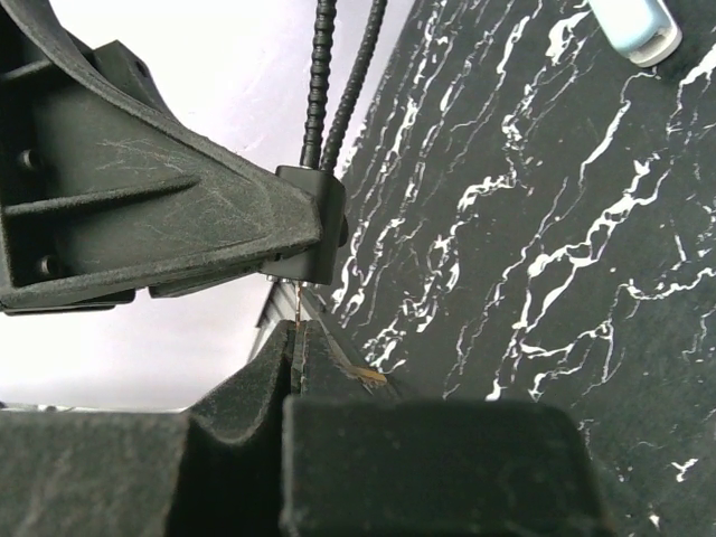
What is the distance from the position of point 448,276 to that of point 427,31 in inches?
11.96

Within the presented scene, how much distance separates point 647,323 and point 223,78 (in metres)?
0.524

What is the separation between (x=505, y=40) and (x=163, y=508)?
515 mm

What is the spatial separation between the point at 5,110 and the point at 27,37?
25 mm

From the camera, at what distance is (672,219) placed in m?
0.314

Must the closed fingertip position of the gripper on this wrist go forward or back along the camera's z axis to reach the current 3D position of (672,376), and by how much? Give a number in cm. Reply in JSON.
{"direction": "forward", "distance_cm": 14.8}

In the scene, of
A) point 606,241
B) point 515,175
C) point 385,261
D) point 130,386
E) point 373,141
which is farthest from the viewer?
point 130,386

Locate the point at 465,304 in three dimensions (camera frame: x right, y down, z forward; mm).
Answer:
(95, 32, 438)

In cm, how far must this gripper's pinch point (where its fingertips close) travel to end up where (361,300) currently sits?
42.4

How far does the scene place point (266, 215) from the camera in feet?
0.411

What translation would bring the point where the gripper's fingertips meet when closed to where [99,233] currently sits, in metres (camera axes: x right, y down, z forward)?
(-0.052, -0.029, -0.020)

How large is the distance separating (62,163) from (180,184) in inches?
1.44

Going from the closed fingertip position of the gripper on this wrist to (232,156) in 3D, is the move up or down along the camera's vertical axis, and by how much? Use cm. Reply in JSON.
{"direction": "up", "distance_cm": 4.9}

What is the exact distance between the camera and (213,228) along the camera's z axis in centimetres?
12.6

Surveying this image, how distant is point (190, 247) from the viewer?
0.126 meters

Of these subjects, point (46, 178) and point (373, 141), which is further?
point (373, 141)

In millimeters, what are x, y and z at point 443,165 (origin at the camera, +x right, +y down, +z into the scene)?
(86, -105, 502)

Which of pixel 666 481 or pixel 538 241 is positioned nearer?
pixel 666 481

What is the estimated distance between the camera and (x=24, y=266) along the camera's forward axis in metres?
0.117

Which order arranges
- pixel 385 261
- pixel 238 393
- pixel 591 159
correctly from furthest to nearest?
pixel 385 261 > pixel 591 159 > pixel 238 393

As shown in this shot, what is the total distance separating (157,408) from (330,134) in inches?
28.46

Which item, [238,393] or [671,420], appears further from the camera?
[671,420]

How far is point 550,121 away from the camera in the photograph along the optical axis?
406mm

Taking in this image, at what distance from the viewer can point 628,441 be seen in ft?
1.009

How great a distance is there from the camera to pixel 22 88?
0.127 m

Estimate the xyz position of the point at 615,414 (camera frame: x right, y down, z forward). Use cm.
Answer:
(16.2, 9.2, 31.6)

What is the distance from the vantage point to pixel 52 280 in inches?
4.85
